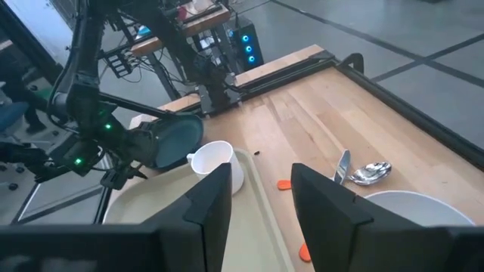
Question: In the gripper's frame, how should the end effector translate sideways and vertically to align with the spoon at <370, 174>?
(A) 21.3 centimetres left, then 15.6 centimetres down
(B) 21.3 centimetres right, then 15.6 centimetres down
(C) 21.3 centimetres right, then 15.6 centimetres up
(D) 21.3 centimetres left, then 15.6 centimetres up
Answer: (B) 21.3 centimetres right, then 15.6 centimetres down

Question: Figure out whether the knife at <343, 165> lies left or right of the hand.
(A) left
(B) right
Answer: (B) right

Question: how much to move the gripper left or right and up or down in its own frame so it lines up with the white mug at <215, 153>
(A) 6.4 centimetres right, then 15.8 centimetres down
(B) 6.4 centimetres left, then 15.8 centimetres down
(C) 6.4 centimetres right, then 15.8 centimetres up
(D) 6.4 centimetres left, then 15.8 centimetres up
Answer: (B) 6.4 centimetres left, then 15.8 centimetres down

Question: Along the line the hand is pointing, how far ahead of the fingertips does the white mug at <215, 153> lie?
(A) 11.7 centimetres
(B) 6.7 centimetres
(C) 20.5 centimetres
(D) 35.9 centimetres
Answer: (D) 35.9 centimetres

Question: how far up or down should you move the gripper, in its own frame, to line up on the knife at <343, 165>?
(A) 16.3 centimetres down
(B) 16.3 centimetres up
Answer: (A) 16.3 centimetres down

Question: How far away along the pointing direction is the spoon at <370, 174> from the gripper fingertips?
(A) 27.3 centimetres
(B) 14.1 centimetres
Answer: (A) 27.3 centimetres

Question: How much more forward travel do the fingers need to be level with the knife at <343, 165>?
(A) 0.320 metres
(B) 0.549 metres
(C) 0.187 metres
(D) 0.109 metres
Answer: (A) 0.320 metres

